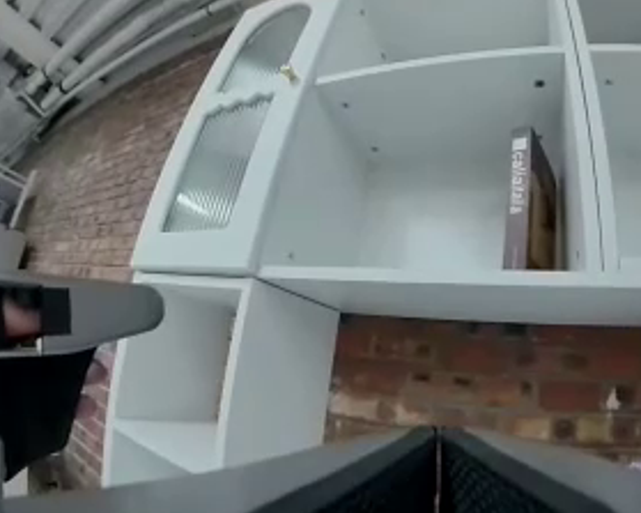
Which lies at the greater depth: point x=260, y=24 or the book @ x=527, y=198?
point x=260, y=24
Camera-to-point x=276, y=129 range?
about 514 millimeters
How far off is point x=596, y=72 from whoever took this picture?
about 333 millimeters
Looking at this photo, what's the depth of point x=161, y=113?
about 1605 millimeters
For point x=256, y=412 and point x=593, y=498, which is farther from the camera?
point x=256, y=412
